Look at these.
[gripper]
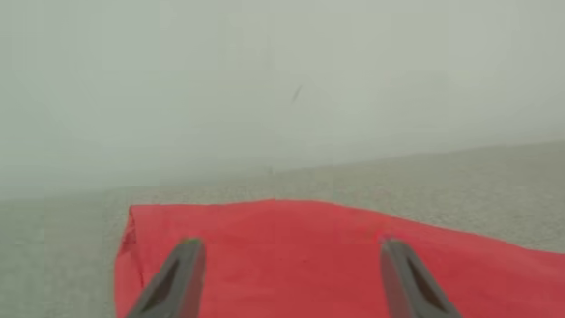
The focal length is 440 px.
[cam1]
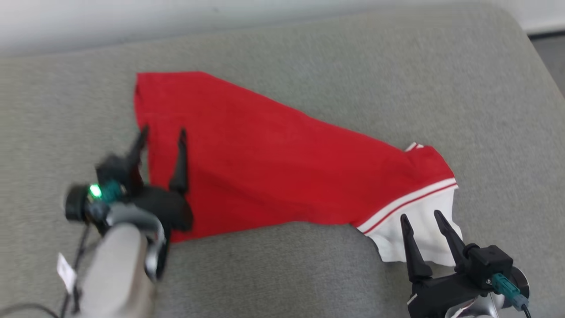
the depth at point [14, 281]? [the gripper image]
19.2cm
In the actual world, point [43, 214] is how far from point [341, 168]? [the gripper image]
20.6cm
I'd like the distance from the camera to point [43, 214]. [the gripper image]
24.7cm
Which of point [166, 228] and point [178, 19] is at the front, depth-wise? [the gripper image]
point [166, 228]
